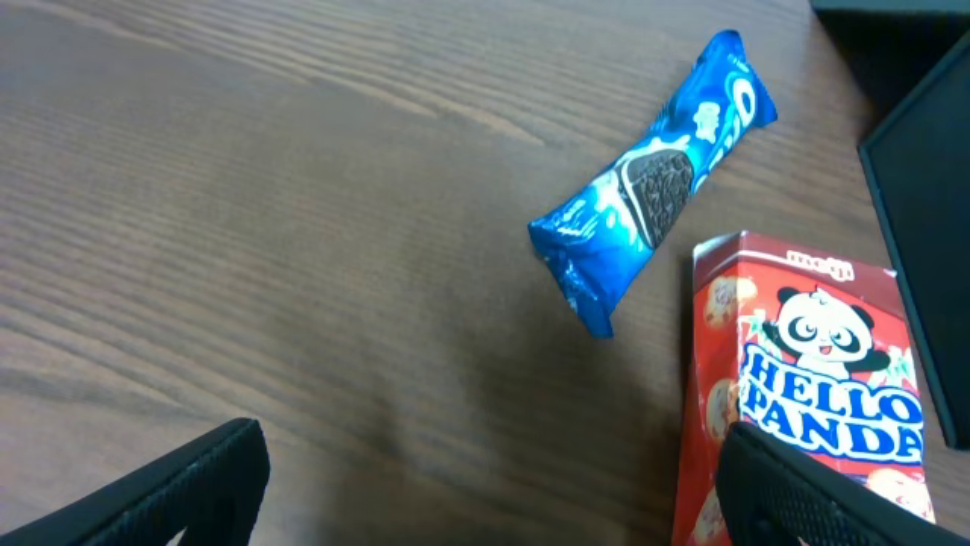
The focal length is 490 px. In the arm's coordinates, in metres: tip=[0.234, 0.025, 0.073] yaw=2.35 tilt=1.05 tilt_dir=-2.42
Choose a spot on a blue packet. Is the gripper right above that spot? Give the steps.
Blue packet: at (597, 237)
Where the gripper would land: (459, 513)
Error right in the picture ≈ 0.045 m
Error up in the picture ≈ 0.089 m
Picture right, in the arm's axes = (cos(yaw), sin(yaw)) = (cos(2.35), sin(2.35)) = (-0.703, 0.711)
Picture up, in the arm's axes = (-sin(yaw), cos(yaw)) = (-0.711, -0.703)
Move = error right · picture right + error up · picture up = 0.045 · (-0.703, 0.711) + 0.089 · (-0.711, -0.703) = (-0.095, -0.031) m
New position = tip + move = (0.234, 0.025) + (-0.095, -0.031) = (0.139, -0.006) m
Distance to move = √((-0.095)² + (-0.031)²) = 0.100 m
Lined up (within 0.02 m)? 0.100 ≥ 0.02, so no
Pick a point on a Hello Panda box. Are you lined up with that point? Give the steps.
Hello Panda box: at (804, 370)
Where the gripper would land: (459, 513)
Error right in the picture ≈ 0.107 m
Error up in the picture ≈ 0.037 m
Picture right, in the arm's axes = (cos(yaw), sin(yaw)) = (cos(2.35), sin(2.35)) = (-0.703, 0.711)
Picture up, in the arm's axes = (-sin(yaw), cos(yaw)) = (-0.711, -0.703)
Move = error right · picture right + error up · picture up = 0.107 · (-0.703, 0.711) + 0.037 · (-0.711, -0.703) = (-0.102, 0.050) m
New position = tip + move = (0.234, 0.025) + (-0.102, 0.050) = (0.132, 0.075) m
Distance to move = √((-0.102)² + 0.050²) = 0.114 m
Lined up (within 0.02 m)? 0.114 ≥ 0.02, so no
